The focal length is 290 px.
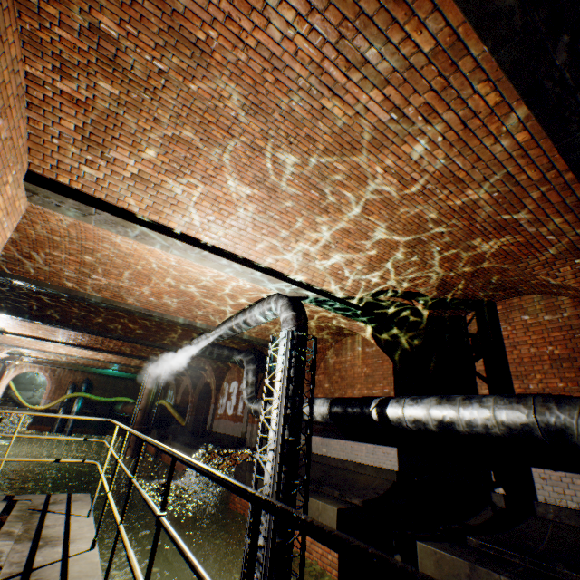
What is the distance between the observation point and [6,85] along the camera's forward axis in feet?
9.56

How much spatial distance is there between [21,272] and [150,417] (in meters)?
15.0

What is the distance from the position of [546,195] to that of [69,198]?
21.6ft

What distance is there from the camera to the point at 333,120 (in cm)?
327

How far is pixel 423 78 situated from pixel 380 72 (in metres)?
0.39

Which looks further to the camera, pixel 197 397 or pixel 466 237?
pixel 197 397

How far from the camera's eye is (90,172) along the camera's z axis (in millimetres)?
4125

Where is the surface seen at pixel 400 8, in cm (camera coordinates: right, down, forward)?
(83, -213, 220)

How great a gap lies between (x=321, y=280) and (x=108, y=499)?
4.96 meters

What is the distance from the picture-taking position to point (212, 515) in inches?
441

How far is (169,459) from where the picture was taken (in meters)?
16.8

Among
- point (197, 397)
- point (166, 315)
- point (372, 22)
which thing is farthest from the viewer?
point (197, 397)

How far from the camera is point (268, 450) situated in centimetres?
541

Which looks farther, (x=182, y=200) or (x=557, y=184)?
(x=182, y=200)

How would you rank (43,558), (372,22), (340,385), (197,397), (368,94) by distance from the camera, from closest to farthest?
(372,22), (368,94), (43,558), (340,385), (197,397)

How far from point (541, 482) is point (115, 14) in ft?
30.5

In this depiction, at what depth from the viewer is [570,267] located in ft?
16.6

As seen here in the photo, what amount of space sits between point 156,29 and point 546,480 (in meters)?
8.98

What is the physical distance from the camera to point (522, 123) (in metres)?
2.85

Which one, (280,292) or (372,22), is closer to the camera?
(372,22)

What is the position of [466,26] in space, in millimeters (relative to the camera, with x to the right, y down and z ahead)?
(1343, -2005, 2209)

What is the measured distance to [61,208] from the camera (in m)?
4.55

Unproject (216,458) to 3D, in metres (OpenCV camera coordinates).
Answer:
(-3.20, 7.27, 12.55)
